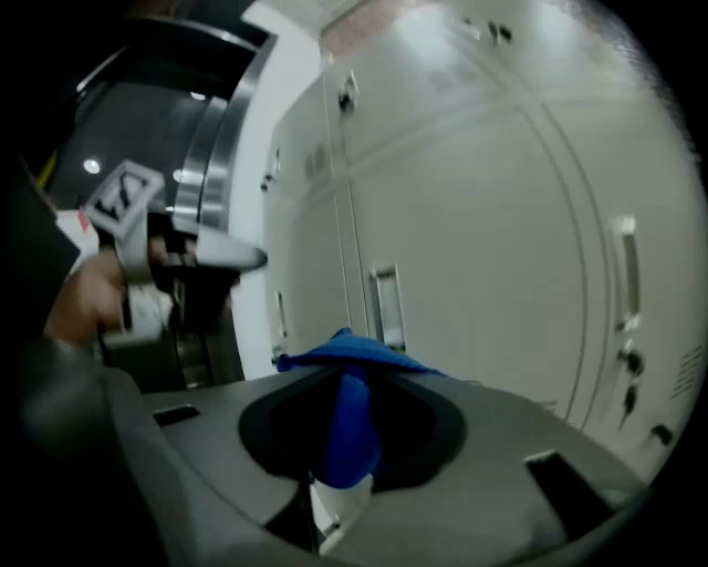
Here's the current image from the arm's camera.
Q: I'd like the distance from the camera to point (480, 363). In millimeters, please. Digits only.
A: 148
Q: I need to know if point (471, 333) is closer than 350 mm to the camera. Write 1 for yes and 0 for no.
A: 1
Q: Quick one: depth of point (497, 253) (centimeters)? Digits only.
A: 13.7
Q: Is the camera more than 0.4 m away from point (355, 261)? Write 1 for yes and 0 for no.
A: 0
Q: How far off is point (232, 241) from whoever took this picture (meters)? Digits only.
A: 0.125
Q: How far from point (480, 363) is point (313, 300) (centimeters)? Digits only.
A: 27.3
